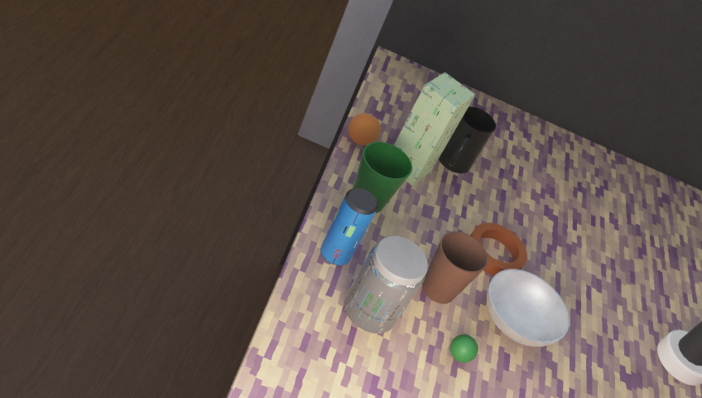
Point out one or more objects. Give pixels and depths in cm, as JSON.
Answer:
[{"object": "mug", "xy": [468, 140], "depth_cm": 139.7}, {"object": "can", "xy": [348, 226], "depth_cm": 113.5}]

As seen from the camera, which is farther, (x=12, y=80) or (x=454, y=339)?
(x=12, y=80)

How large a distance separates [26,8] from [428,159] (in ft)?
6.375

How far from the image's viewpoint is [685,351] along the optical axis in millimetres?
1274

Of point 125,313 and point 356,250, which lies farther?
point 125,313

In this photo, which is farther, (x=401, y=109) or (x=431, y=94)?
(x=401, y=109)

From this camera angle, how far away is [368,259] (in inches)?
42.25

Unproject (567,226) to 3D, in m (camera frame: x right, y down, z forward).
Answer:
(0.428, 0.055, 1.475)

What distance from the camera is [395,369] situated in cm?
110.2

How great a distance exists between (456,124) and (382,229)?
0.240 metres

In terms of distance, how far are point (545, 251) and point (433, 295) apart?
1.001 ft

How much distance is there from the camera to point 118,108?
8.142ft

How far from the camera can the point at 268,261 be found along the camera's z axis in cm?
224.9

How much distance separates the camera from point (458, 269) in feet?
3.754

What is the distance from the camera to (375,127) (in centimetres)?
140.0

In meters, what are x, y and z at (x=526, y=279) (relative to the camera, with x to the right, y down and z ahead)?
(0.301, 0.138, 1.278)

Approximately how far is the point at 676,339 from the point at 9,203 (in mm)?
1723

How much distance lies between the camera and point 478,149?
1436 millimetres
